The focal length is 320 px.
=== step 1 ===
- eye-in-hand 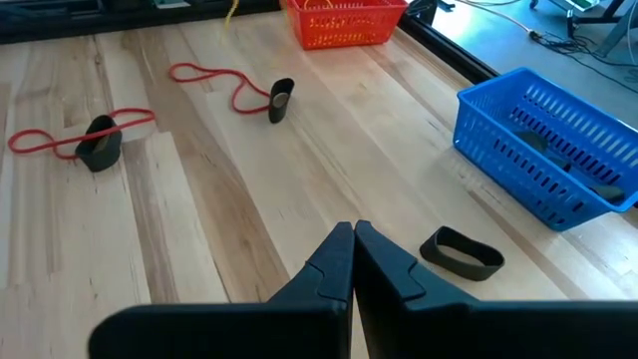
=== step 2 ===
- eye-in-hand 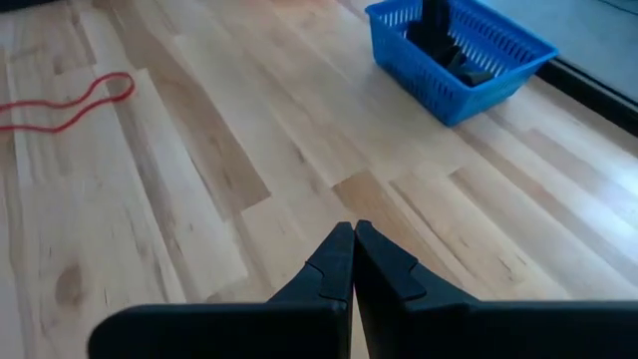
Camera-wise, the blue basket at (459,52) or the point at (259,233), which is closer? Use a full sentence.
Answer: Comparing how far the blue basket at (459,52) and the point at (259,233) are from the camera, the nearer is the point at (259,233).
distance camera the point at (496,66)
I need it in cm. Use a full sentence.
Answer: The camera sees the point at (496,66) at a depth of 33.6 cm.
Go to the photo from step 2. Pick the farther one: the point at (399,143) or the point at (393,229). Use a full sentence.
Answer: Looking at the point at (399,143) and the point at (393,229), the one further back is the point at (399,143).
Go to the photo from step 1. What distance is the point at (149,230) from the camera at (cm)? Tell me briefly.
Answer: The point at (149,230) is at a depth of 24.1 cm.
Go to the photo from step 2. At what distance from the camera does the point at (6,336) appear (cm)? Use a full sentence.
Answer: The range from the camera to the point at (6,336) is 20.3 cm.
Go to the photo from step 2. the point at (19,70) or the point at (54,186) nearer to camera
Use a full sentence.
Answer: Between the point at (54,186) and the point at (19,70), the nearer to the camera turns out to be the point at (54,186).
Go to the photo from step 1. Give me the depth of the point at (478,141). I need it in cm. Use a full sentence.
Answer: The distance from the camera to the point at (478,141) is 29.9 cm.
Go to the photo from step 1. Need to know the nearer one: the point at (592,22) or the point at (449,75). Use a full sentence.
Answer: Between the point at (592,22) and the point at (449,75), the one more in the foreground is the point at (449,75).
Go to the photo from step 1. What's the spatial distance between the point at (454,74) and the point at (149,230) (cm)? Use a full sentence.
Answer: The distance from the point at (454,74) to the point at (149,230) is 39.7 cm.
